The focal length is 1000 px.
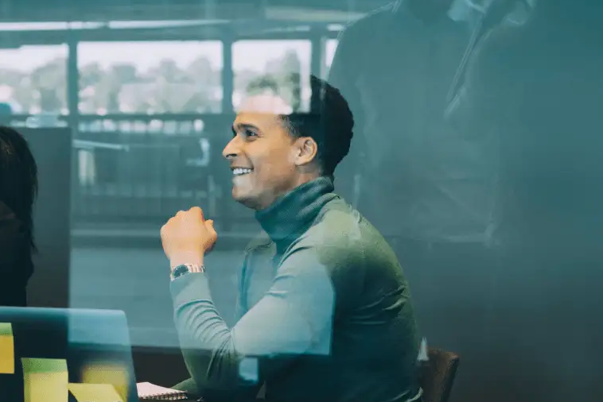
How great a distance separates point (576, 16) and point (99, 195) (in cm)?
193

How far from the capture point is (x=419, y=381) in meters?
2.63

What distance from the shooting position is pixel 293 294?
2.37 meters

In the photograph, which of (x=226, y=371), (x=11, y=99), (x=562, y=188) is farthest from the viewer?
(x=11, y=99)

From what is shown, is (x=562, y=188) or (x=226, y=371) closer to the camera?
(x=226, y=371)

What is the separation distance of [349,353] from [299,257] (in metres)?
0.28

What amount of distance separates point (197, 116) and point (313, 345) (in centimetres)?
164

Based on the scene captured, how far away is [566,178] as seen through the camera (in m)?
3.43

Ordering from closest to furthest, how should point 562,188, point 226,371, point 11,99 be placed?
point 226,371
point 562,188
point 11,99

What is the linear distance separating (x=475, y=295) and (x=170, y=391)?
150 centimetres

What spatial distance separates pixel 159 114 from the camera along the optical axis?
3874 millimetres

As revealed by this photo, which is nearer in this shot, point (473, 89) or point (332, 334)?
point (332, 334)

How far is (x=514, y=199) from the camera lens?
3498mm

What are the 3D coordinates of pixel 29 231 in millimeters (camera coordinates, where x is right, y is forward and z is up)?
(-946, 3540, -106)

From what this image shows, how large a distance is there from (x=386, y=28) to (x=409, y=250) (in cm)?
81

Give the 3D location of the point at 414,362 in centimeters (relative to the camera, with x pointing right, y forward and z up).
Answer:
(29, 257, -42)

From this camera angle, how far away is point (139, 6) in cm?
394

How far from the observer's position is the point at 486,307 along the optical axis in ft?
11.6

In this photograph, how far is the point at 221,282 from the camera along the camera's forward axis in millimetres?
3594

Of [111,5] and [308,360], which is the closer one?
[308,360]

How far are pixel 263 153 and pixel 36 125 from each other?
1380mm

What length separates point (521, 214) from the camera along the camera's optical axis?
137 inches

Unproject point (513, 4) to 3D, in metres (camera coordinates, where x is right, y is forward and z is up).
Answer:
(0.75, 3.47, 0.70)
